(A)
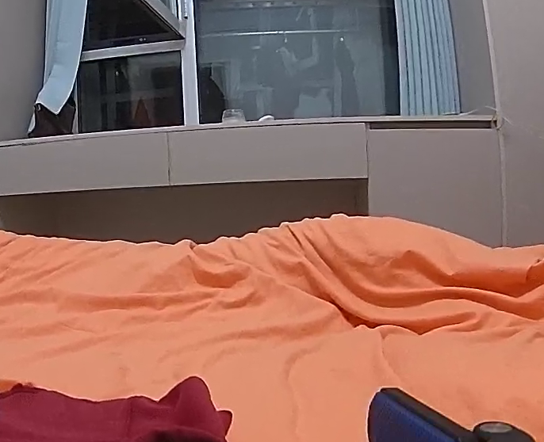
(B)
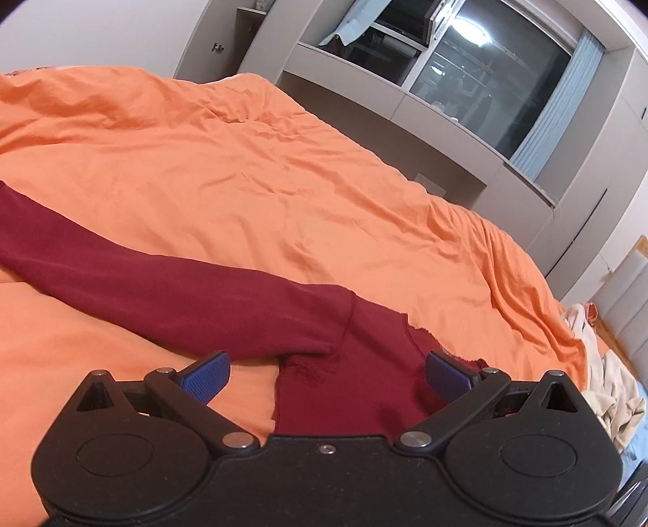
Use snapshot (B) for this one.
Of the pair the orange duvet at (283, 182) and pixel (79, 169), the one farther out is the orange duvet at (283, 182).
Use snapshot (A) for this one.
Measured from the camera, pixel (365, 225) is 1.05 m away.
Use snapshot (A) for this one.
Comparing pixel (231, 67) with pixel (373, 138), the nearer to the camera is pixel (373, 138).
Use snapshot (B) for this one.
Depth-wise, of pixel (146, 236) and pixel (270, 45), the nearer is pixel (146, 236).
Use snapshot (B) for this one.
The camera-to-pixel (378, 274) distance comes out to 0.54 m.
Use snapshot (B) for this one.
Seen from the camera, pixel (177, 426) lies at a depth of 0.06 m.
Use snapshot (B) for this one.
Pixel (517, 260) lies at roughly 0.78 m from the camera.
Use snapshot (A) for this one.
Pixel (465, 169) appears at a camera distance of 1.93 m.
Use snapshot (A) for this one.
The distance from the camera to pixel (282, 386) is 0.61 m.
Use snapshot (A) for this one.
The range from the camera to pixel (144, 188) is 1.99 m.
